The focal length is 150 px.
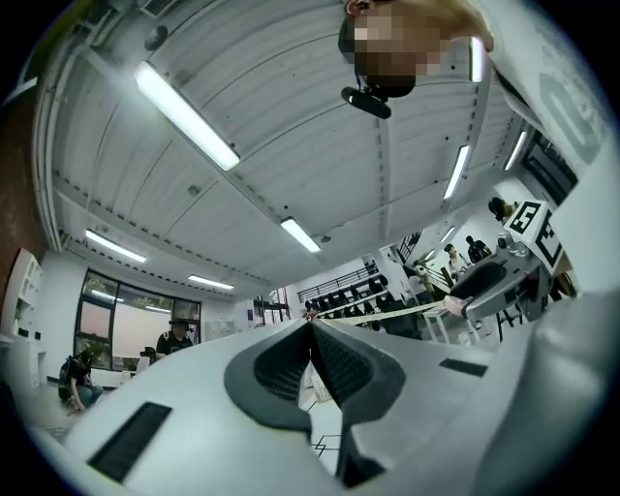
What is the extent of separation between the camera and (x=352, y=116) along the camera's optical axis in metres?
1.30

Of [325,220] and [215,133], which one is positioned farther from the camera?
[325,220]

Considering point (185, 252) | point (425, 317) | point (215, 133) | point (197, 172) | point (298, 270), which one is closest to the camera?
point (215, 133)

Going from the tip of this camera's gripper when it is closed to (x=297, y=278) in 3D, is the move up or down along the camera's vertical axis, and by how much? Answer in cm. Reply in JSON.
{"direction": "down", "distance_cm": 98.5}

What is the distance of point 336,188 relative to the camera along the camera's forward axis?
2.20m

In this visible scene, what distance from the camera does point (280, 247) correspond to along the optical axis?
3235mm

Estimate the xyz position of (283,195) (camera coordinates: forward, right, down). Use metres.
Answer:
(2.076, -0.377, -0.778)

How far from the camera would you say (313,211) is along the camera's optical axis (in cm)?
252.7

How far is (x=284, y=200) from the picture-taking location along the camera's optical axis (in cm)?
216.1

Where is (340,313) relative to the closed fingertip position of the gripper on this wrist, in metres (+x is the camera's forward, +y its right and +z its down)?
(3.073, 0.723, 1.470)

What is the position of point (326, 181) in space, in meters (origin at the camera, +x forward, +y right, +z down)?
(2.048, 0.267, -0.980)

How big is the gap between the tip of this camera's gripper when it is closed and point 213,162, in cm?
166.1

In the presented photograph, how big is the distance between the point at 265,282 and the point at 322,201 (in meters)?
3.47

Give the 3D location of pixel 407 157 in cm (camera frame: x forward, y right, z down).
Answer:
(187.0, 157.9, -145.3)

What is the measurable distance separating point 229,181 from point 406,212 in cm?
374.7

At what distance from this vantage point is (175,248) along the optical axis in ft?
7.38

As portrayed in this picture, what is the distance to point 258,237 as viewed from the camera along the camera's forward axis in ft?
9.05

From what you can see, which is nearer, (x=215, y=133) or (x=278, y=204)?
(x=215, y=133)

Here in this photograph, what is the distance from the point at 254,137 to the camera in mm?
1304

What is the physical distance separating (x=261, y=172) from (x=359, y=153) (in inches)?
52.88

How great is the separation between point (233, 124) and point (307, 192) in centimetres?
132.0

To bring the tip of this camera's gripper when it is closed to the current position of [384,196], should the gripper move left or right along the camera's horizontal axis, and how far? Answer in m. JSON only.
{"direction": "right", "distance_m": 1.415}

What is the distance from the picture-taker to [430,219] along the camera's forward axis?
11.490 ft

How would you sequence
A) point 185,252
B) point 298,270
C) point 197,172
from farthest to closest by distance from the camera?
point 298,270 → point 185,252 → point 197,172

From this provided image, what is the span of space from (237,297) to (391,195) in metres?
5.48

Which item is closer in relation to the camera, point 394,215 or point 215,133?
point 215,133

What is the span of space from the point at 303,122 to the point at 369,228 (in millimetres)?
2781
